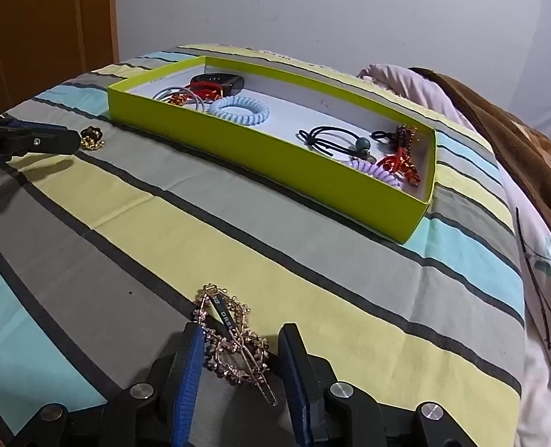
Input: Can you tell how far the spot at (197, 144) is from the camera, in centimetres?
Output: I'd estimate 22.1 centimetres.
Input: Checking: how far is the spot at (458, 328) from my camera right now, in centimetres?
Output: Roughly 14.2 centimetres from the viewpoint.
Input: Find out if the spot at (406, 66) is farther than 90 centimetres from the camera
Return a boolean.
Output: True
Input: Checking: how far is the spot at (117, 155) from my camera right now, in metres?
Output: Looks like 0.211 metres.
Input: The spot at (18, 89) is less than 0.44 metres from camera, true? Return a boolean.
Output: False
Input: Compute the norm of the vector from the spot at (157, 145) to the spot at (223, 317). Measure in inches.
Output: I get 6.3 inches.
